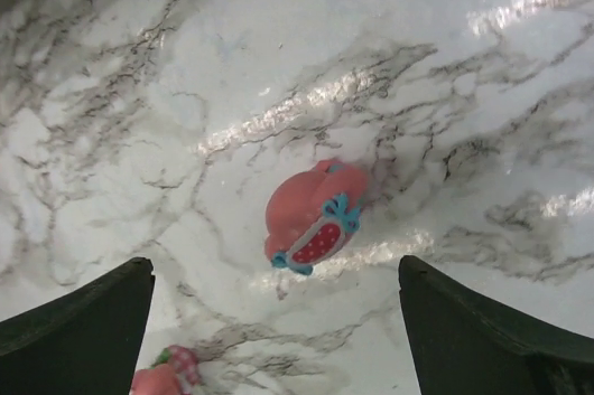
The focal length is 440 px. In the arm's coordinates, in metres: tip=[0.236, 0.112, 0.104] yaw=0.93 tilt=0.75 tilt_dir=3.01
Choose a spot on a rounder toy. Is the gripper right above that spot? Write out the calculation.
Rounder toy: pixel (315, 208)
Where the gripper would land: (312, 240)
Error right in the image ≈ 0.000 m
Error up in the image ≈ 0.013 m
Image right, in the arm's axes = (cos(yaw), sin(yaw)) = (cos(0.93), sin(0.93)) = (0.598, 0.802)
Image up, in the arm's axes = (-sin(yaw), cos(yaw)) = (-0.802, 0.598)
Move = error right × image right + error up × image up = 0.000 × (0.598, 0.802) + 0.013 × (-0.802, 0.598) = (-0.010, 0.008) m
Goal = tip + move = (0.236, 0.112) + (-0.010, 0.008) = (0.226, 0.120) m
Distance to move = √((-0.010)² + 0.008²) = 0.013 m
Lined up (within 0.02 m)? 0.013 < 0.02, so yes
